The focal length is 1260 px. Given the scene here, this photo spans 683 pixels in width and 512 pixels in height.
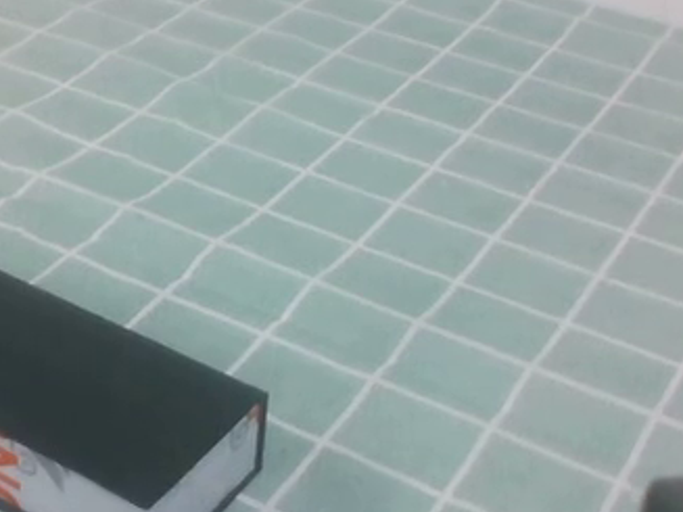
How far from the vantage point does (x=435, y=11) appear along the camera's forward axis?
0.778 meters

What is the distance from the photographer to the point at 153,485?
1.243ft

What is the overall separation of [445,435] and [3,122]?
11.29 inches

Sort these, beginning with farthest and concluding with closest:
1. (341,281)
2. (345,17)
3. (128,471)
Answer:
(345,17)
(341,281)
(128,471)

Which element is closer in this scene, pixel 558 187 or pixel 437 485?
pixel 437 485

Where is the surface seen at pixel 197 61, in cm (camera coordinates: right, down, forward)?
(-7.9, -10.6, 69.6)

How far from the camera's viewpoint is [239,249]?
55.0 centimetres

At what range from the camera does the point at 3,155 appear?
59.4 cm

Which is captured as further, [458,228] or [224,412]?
[458,228]

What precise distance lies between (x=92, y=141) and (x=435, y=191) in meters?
0.167

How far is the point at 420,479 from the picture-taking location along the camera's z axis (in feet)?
1.471

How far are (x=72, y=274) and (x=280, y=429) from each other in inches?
4.86

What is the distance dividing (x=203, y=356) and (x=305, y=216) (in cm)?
11.2

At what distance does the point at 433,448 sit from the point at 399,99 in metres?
0.266

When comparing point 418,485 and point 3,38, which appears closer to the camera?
point 418,485

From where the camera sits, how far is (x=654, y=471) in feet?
1.524

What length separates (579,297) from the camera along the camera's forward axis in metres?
0.548

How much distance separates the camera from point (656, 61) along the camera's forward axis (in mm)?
745

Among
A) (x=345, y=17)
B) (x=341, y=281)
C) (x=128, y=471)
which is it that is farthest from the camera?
(x=345, y=17)

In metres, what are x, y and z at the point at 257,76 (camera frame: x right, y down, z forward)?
(-0.045, -0.096, 0.688)

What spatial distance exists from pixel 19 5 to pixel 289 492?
0.410 metres

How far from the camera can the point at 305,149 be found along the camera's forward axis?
62.8 centimetres

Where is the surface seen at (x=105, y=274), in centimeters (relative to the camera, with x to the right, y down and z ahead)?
(-9.8, 0.8, 52.4)
